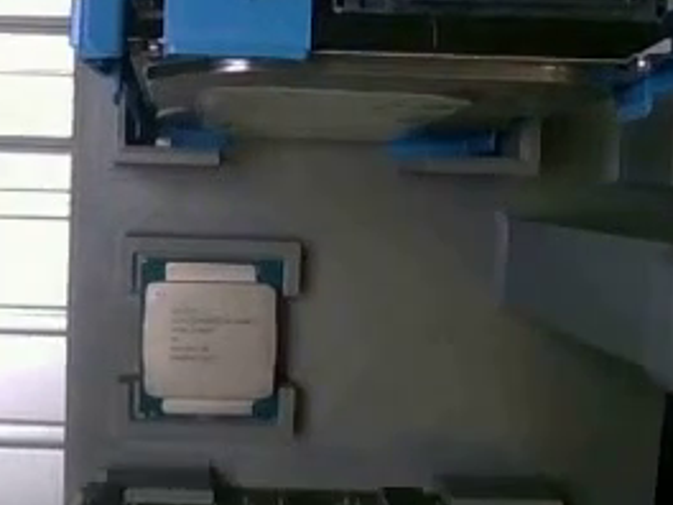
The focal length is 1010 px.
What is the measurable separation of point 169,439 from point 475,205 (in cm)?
12.7

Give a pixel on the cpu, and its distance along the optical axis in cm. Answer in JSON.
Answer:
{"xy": [207, 335], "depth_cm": 31.8}

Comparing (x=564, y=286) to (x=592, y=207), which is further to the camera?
(x=592, y=207)

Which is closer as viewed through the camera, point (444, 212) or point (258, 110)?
point (258, 110)

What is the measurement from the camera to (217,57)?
17.7 centimetres

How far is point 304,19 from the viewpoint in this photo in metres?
0.175

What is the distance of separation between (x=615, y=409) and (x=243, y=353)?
0.126 metres

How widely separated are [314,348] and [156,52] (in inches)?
6.79

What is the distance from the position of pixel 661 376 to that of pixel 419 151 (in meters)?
0.130

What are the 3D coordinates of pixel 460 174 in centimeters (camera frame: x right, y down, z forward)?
(3.9, -2.5, 33.8)

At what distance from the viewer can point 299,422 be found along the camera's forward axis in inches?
13.32

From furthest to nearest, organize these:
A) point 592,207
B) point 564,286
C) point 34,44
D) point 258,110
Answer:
point 592,207
point 34,44
point 564,286
point 258,110

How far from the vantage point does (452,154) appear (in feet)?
1.058

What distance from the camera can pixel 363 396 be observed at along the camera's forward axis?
0.341 m

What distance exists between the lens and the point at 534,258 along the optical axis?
317mm

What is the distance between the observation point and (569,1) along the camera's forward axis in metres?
0.188

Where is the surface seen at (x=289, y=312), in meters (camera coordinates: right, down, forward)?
(-0.016, 0.020, 0.334)

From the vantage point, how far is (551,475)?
351 millimetres
